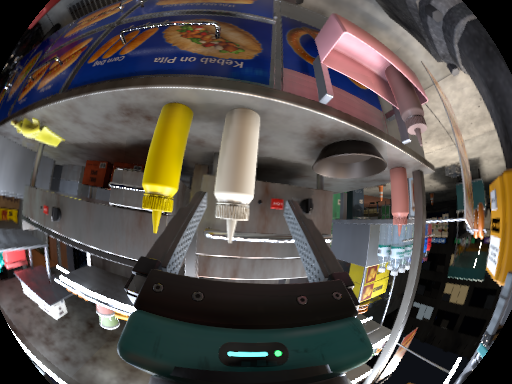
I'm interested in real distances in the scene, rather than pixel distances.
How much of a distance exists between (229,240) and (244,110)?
0.195m

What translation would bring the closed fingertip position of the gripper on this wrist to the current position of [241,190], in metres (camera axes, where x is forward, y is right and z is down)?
(0.054, -0.009, -0.013)

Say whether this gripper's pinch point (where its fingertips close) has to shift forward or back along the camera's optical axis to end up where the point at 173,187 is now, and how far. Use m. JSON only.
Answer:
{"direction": "forward", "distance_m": 0.054}

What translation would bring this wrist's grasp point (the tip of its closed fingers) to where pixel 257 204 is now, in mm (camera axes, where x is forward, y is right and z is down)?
(260, 13, 20)

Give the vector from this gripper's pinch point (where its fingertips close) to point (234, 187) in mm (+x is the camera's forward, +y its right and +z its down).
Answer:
(52, -18, -17)

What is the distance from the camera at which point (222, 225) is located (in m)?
0.401

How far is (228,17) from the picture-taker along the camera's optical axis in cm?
24.8

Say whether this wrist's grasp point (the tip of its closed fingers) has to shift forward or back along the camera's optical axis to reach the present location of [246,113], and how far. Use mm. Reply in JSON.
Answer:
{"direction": "forward", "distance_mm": 70}

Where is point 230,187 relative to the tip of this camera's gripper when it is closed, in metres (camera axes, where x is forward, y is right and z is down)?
(0.052, -0.024, -0.017)

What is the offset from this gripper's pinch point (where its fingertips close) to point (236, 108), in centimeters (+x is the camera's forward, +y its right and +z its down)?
(7.2, -2.1, -14.0)

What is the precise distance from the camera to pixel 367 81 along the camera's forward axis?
0.817 feet

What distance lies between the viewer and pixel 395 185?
0.378m

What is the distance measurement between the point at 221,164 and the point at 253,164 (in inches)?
1.78

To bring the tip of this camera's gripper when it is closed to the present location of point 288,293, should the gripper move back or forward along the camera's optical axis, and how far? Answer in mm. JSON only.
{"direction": "back", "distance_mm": 113}

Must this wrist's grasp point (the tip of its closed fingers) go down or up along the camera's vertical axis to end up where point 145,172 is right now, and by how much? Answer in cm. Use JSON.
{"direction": "up", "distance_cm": 3.9}

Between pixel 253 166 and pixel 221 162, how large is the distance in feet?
0.150

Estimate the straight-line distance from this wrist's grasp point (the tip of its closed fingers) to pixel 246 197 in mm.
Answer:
61

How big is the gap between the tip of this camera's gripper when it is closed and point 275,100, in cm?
15.8

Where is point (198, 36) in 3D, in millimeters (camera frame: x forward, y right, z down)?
(222, -114, -309)

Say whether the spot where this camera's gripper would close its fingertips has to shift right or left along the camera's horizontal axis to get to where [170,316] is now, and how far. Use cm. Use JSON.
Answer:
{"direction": "left", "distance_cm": 1.7}
